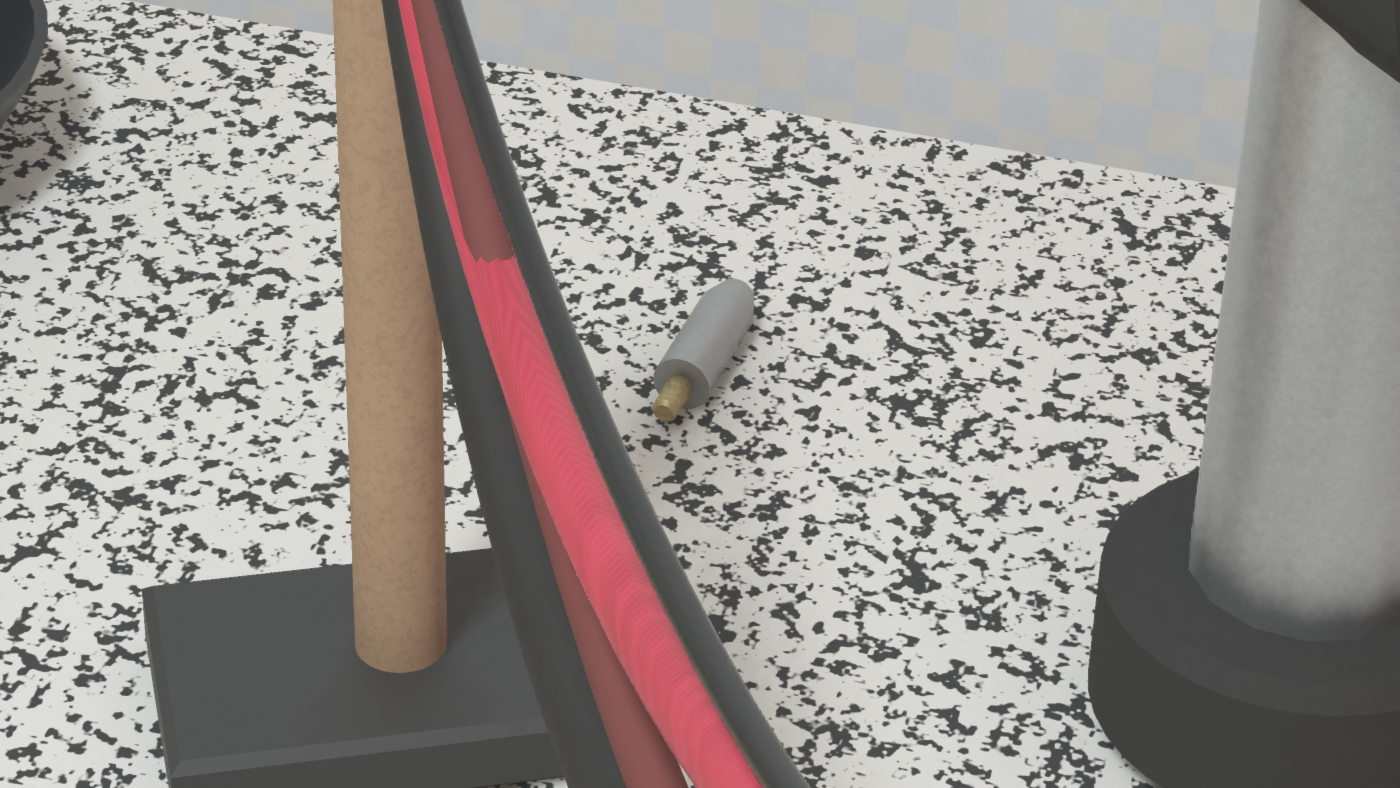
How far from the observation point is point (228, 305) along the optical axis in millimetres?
804

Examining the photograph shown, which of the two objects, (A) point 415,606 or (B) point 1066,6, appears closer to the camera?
(A) point 415,606

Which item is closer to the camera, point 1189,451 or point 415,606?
point 415,606

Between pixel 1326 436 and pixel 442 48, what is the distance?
0.609ft

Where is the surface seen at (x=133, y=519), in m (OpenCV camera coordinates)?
(-0.113, 0.025, 0.742)

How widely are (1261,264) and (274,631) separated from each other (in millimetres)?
196

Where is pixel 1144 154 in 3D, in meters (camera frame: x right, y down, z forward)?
(0.121, -0.065, 1.009)

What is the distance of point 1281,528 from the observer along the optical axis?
65.3cm

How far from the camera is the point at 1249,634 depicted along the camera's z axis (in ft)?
2.183

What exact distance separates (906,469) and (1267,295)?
145 mm

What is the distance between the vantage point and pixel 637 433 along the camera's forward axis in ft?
2.526

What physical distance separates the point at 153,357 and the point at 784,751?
0.447m

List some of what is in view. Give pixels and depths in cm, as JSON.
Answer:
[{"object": "plug", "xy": [703, 348], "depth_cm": 77.5}]

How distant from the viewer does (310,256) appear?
821 mm

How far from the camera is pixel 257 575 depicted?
0.704 m

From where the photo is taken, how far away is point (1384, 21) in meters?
0.572

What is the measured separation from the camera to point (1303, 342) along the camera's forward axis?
0.630m

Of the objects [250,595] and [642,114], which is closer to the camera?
[250,595]
